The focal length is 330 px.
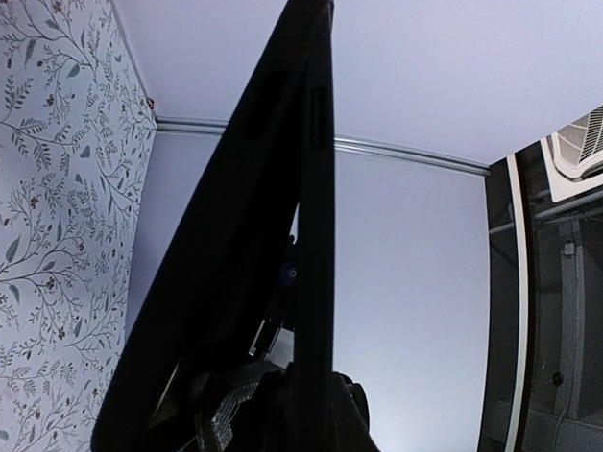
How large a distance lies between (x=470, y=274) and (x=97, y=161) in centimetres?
90.5

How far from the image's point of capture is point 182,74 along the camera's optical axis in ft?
1.848

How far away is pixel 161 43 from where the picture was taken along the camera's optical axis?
1.549 ft

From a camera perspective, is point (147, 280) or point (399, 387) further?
point (399, 387)

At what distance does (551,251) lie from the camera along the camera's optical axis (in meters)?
1.909

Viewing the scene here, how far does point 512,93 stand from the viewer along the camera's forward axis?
0.537 m

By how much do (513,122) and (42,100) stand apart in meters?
0.877

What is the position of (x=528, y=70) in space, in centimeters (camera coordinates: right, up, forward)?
(42.3, 28.7, 46.0)

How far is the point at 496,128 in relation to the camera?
2.236ft

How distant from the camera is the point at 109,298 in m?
0.506

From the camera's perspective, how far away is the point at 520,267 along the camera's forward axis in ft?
6.286

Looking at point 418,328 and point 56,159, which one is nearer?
point 56,159

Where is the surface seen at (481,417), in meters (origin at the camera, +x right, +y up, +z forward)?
(0.520, -0.557, 0.737)

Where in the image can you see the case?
(234, 243)

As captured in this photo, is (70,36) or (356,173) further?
(356,173)

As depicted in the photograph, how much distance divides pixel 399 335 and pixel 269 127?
0.773m

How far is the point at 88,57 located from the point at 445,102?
65.0 centimetres

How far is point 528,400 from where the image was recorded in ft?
5.190
